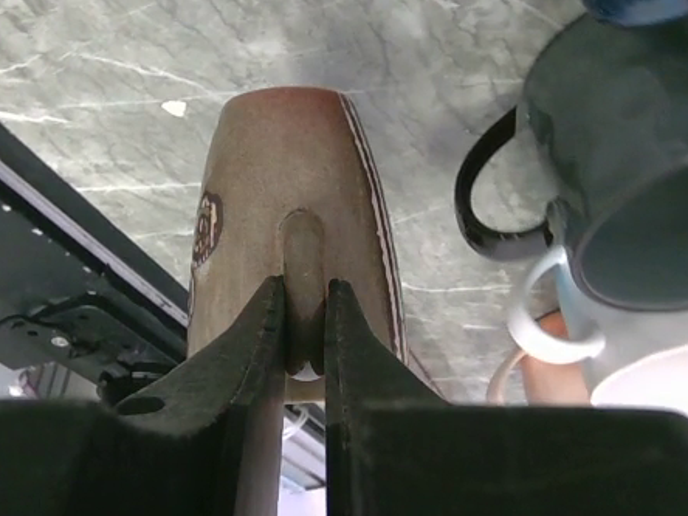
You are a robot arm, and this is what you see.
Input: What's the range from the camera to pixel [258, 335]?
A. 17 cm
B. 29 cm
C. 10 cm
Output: C
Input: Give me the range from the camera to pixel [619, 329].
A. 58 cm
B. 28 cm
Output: B
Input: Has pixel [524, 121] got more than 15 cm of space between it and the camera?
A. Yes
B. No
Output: A
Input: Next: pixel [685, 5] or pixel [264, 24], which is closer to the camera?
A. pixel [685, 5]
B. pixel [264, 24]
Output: A
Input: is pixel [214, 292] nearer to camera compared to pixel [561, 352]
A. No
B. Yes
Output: B
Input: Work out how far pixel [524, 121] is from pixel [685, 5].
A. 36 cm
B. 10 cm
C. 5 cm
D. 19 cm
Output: B
